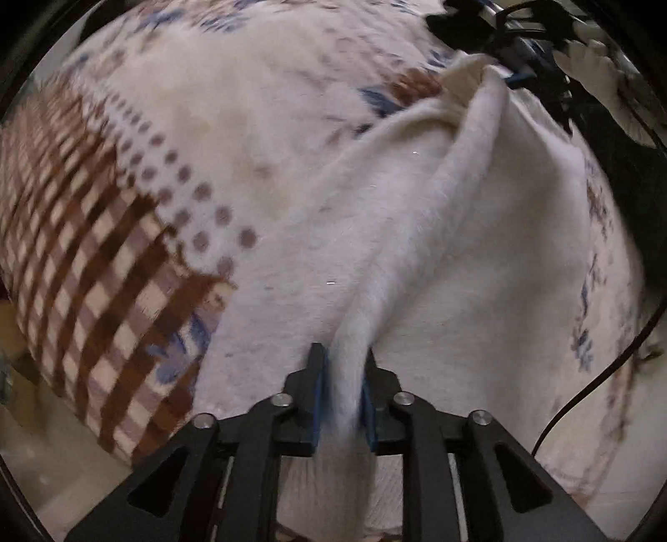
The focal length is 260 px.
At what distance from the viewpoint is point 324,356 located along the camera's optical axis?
103mm

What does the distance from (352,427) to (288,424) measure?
3.1cm

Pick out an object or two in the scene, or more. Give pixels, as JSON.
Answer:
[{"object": "patterned blanket", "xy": [200, 138]}, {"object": "small white fluffy garment", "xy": [438, 234]}, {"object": "black cable", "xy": [605, 375]}]

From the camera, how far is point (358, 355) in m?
0.10

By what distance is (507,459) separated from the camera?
46mm

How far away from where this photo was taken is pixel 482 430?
0.06m

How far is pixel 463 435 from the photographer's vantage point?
0.194 feet

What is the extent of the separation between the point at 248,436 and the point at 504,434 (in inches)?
2.86

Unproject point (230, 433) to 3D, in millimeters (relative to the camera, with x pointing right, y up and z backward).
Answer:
(-33, -46, -61)

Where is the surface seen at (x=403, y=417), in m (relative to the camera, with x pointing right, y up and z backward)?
(0.019, -0.041, -0.067)

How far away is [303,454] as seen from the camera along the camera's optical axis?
62 mm

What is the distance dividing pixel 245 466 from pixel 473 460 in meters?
0.06

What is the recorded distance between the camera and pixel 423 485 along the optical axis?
0.133 feet

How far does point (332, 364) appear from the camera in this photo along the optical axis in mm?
97

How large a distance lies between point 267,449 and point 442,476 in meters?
0.04
